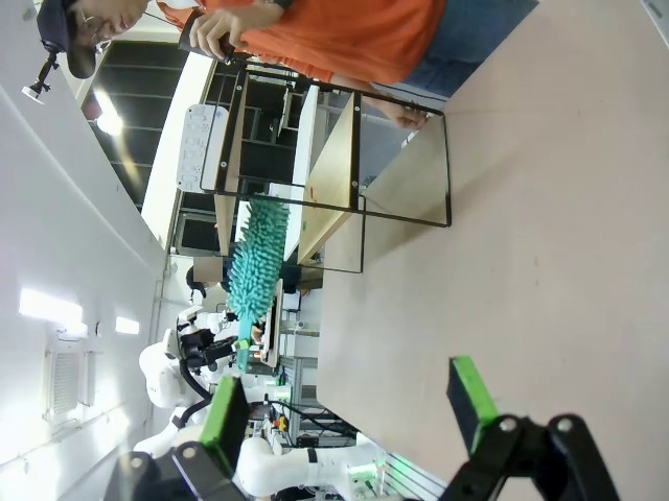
Q: Measure how far point 93,419 and point 587,317 are from each other. Use feet. Roughly is fine. Just the number.
A: 13
Q: Measure how far point 58,305 and point 404,413 are from each other. Use feet. Roughly is fine. Just the number.
A: 10
Q: Measure how far point 526,472 and point 331,436 are from each other. Use feet. Roughly is fine. Just the number.
A: 8
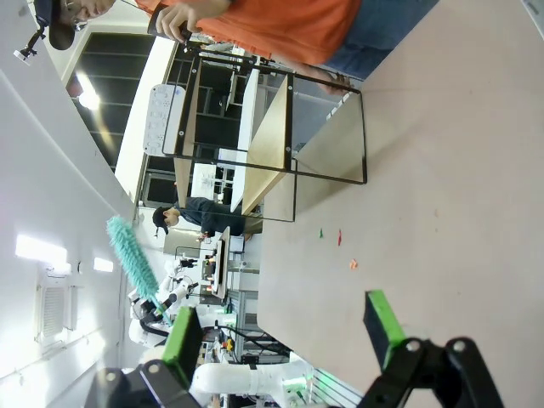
Q: Measure how far point 405,282 and point 55,252 are from each other. Use feet. Roughly is fine. Just the number.
A: 11
Q: Measure how far point 78,161 and point 224,246 are from each other. Use feet. Roughly is fine. Just the number.
A: 7
Q: Measure how far point 410,164 and point 52,236 are from each other. Use feet. Roughly is fine. Just the number.
A: 11
